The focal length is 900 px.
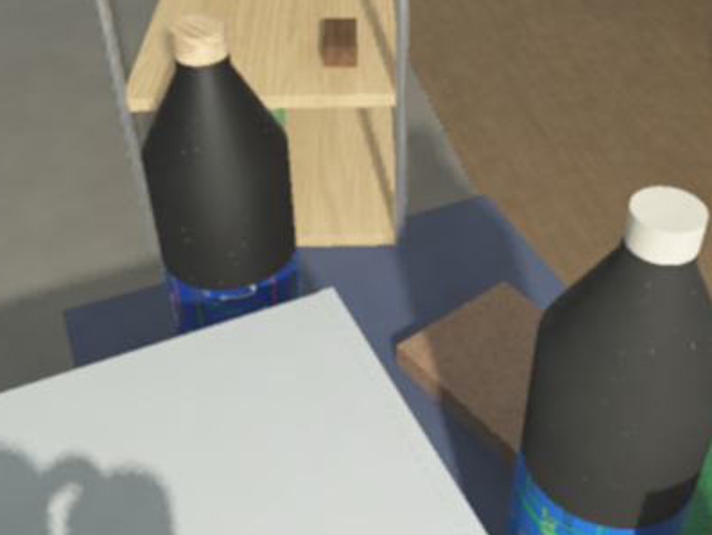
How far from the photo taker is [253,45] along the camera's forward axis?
78.5 cm

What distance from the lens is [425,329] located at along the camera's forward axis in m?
0.712

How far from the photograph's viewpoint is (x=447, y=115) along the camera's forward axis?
255.4cm

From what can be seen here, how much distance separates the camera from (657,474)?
1.309 ft

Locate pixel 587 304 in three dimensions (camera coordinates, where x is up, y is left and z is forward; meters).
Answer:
(-0.016, -0.099, 0.384)

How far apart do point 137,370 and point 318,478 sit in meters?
0.115

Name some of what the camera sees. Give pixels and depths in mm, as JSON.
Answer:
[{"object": "bottle", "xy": [617, 429], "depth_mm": 382}, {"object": "block", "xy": [339, 42], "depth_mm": 748}]

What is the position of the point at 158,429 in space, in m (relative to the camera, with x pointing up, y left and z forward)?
(-0.077, 0.094, 0.434)

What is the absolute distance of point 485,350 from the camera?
27.30 inches

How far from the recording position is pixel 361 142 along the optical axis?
93.0 centimetres

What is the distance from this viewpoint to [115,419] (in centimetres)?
43.9

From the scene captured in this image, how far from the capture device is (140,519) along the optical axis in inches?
15.66
